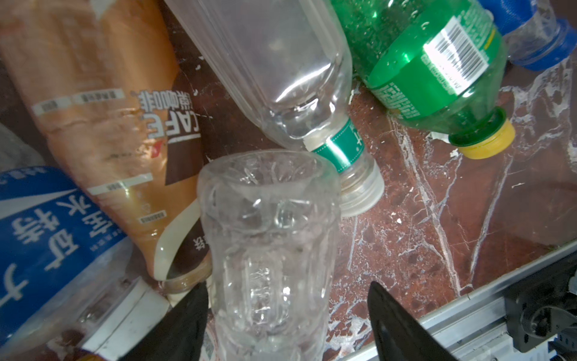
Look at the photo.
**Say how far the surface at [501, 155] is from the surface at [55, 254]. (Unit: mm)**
Approx. 317 millimeters

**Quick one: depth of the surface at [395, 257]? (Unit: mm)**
Approx. 177 millimeters

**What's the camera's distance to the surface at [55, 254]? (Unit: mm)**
Approx. 78 millimeters

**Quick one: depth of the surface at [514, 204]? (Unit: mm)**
Approx. 201 millimeters

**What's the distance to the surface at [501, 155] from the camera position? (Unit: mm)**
Approx. 191 millimeters

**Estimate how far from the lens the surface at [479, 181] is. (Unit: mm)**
Approx. 189 millimeters

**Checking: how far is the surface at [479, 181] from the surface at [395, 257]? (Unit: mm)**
Approx. 106 millimeters

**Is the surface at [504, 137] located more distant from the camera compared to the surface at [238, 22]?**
Yes

